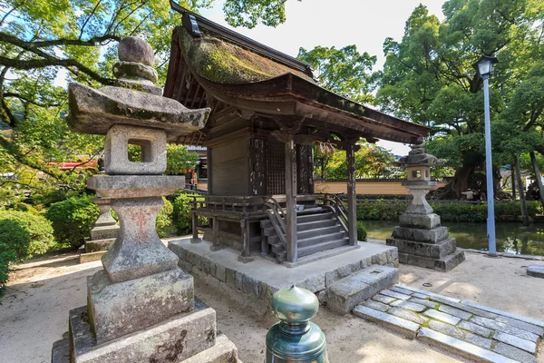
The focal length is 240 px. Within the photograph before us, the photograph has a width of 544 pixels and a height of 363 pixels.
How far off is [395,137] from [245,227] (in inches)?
168

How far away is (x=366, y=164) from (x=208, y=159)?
57.5 feet

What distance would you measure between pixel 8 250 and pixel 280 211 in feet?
19.7

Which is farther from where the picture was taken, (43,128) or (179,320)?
(43,128)

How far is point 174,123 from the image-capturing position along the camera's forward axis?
2.43 meters

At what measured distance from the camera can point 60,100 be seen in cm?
1036

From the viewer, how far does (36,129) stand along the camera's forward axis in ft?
27.2

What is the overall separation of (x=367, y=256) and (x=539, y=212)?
15775 mm

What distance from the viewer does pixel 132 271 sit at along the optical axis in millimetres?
2199

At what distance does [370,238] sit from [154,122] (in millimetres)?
10075

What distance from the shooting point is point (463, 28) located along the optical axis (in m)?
14.9

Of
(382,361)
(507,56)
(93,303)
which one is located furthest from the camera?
(507,56)

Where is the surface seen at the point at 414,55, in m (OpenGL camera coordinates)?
(9.39, 8.26, -15.94)

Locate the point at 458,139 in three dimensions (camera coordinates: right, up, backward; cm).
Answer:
(1020, 231, -1327)

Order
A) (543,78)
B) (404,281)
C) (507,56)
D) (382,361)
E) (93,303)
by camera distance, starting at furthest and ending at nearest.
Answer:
(507,56)
(543,78)
(404,281)
(382,361)
(93,303)

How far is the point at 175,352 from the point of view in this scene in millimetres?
2180

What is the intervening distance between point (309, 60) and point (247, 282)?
558 inches

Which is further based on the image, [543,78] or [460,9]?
[460,9]

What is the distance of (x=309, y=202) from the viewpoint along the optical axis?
24.0 feet

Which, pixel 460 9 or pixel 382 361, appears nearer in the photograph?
pixel 382 361

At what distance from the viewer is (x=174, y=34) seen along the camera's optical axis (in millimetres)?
5969

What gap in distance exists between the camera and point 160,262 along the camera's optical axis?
2.34 meters

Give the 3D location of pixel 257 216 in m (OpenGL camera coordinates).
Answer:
(-0.32, -0.78, -5.45)
